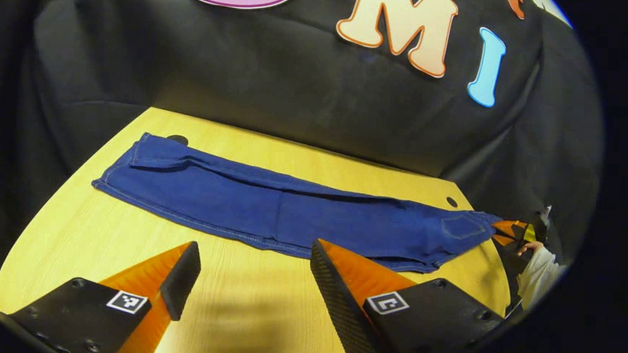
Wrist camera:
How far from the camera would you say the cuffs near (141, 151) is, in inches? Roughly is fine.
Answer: about 13 in
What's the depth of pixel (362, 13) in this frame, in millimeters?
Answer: about 356 mm
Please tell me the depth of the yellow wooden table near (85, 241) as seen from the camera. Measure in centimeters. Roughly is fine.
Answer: about 18 cm
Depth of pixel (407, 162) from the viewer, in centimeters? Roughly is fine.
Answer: about 68 cm
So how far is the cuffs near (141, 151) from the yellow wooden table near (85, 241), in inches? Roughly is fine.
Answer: about 9 in
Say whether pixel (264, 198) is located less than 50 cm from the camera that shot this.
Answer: yes
